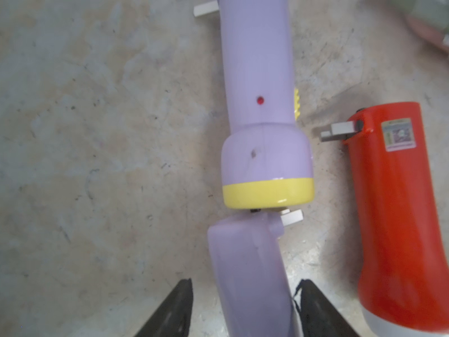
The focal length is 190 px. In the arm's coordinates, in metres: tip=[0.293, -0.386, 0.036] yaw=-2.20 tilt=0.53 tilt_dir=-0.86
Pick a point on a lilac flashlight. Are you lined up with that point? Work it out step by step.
Lilac flashlight: at (241, 247)
Going straight down, the gripper lands at: (240, 285)
Error right in the image: about 0.000 m
Error up in the image: about 0.021 m
Image right, in the arm's axes = (cos(yaw), sin(yaw)) = (cos(-2.20), sin(-2.20)) = (-0.589, -0.808)
Image up, in the arm's axes = (-sin(yaw), cos(yaw)) = (0.808, -0.589)
Move = error right * image right + error up * image up = 0.000 * (-0.589, -0.808) + 0.021 * (0.808, -0.589) = (0.017, -0.012) m
New position = tip + move = (0.293, -0.386) + (0.017, -0.012) = (0.310, -0.398) m
Length of the move = sqrt(0.017^2 + (-0.012)^2) = 0.021 m
Lined up (within 0.02 m)? 0.021 >= 0.02, so no
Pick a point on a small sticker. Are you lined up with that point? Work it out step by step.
Small sticker: at (399, 134)
Going straight down, the gripper lands at: (240, 285)
Error right in the image: about 0.080 m
Error up in the image: about 0.070 m
Image right, in the arm's axes = (cos(yaw), sin(yaw)) = (cos(-2.20), sin(-2.20)) = (-0.589, -0.808)
Image up, in the arm's axes = (-sin(yaw), cos(yaw)) = (0.808, -0.589)
Move = error right * image right + error up * image up = 0.080 * (-0.589, -0.808) + 0.070 * (0.808, -0.589) = (0.009, -0.106) m
New position = tip + move = (0.293, -0.386) + (0.009, -0.106) = (0.302, -0.492) m
Length of the move = sqrt(0.009^2 + (-0.106)^2) = 0.106 m
Lined up (within 0.02 m)? 0.106 >= 0.02, so no
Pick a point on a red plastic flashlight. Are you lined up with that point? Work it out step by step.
Red plastic flashlight: at (396, 218)
Going straight down, the gripper lands at: (240, 285)
Error right in the image: about 0.076 m
Error up in the image: about 0.031 m
Image right, in the arm's axes = (cos(yaw), sin(yaw)) = (cos(-2.20), sin(-2.20)) = (-0.589, -0.808)
Image up, in the arm's axes = (-sin(yaw), cos(yaw)) = (0.808, -0.589)
Move = error right * image right + error up * image up = 0.076 * (-0.589, -0.808) + 0.031 * (0.808, -0.589) = (-0.020, -0.080) m
New position = tip + move = (0.293, -0.386) + (-0.020, -0.080) = (0.273, -0.466) m
Length of the move = sqrt((-0.020)^2 + (-0.080)^2) = 0.082 m
Lined up (within 0.02 m)? 0.082 >= 0.02, so no
